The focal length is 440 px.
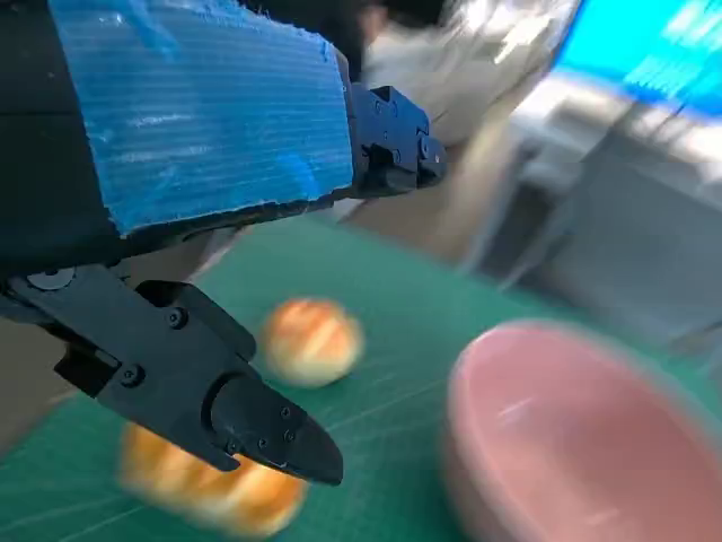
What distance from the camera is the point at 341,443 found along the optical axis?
323 millimetres

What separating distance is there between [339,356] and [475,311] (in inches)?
7.81

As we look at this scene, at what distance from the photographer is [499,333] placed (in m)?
0.312

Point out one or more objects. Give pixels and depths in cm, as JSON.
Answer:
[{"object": "bowl", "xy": [587, 434], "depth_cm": 34.6}]

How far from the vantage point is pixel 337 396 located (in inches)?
13.87

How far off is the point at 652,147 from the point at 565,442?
85.7cm

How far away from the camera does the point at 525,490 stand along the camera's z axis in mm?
323

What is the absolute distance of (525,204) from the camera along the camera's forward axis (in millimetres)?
1305

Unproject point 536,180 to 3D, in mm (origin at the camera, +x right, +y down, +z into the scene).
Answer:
(493, -261, 1229)

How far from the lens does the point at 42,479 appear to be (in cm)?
25.7

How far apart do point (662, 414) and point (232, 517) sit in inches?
12.05

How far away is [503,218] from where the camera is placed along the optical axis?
136.2cm

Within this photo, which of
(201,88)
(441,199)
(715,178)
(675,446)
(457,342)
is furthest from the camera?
(441,199)

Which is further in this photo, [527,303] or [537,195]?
[537,195]

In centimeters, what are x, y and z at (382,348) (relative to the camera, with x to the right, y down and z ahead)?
(2.1, 6.8, 40.6)

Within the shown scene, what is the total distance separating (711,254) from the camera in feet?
3.144

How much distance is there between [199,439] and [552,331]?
312 millimetres

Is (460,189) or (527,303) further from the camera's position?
(460,189)
